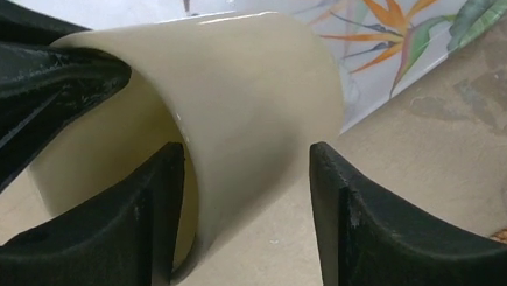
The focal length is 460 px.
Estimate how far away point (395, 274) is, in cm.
6.3
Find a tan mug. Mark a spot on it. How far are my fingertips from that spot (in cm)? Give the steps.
Where the fingertips would meet: at (246, 151), depth ≈ 15.0 cm
Tan mug: at (240, 88), depth ≈ 14.2 cm
Ahead = object depth - fingertip depth = 14.2 - 15.0 = -0.8 cm
Right of the fingertips ≈ -0.2 cm
Down from the fingertips ≈ -2.0 cm
Total distance = sqrt(ahead^2 + right^2 + down^2) = sqrt((-0.8)^2 + (-0.2)^2 + (-2.0)^2) = 2.2 cm
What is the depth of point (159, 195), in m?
0.108
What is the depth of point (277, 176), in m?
0.156
